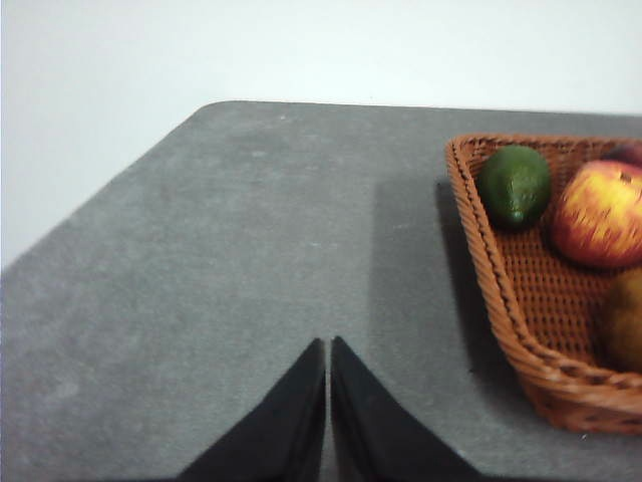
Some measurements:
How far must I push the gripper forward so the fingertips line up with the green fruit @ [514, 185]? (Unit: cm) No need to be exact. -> 24 cm
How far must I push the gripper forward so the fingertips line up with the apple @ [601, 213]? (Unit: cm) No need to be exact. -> 18 cm
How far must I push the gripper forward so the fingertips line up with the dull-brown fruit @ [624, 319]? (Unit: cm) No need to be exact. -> 10 cm
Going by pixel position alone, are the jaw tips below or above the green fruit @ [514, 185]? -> below
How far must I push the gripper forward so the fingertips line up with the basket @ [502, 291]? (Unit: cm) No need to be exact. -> 10 cm
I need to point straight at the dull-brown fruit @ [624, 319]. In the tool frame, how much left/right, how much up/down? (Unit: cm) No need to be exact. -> 15 cm right and 5 cm down
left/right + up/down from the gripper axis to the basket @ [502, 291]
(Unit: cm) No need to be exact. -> 9 cm right and 3 cm down
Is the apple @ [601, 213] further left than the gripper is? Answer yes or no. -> no
